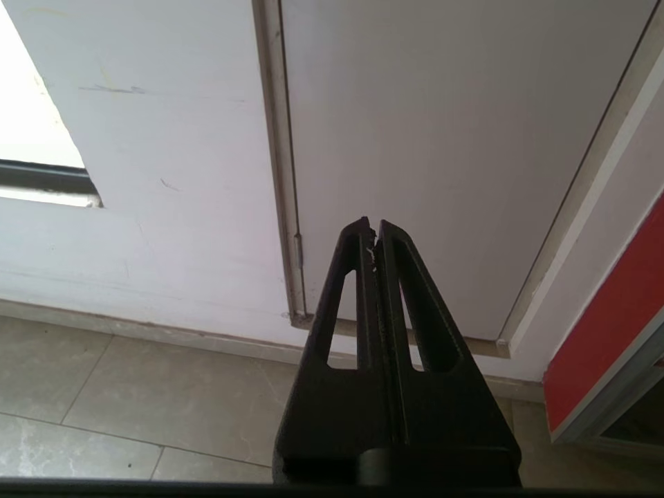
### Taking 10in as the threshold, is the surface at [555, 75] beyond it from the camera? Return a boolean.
true

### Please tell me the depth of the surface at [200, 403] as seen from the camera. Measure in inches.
About 48.8in from the camera.

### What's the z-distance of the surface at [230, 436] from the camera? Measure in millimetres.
1180mm, roughly.

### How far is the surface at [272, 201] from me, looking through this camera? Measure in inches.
The camera is 35.7in from the surface at [272, 201].

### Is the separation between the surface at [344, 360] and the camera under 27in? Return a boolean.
false

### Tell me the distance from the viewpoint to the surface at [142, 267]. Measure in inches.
The surface at [142, 267] sits about 45.0in away.

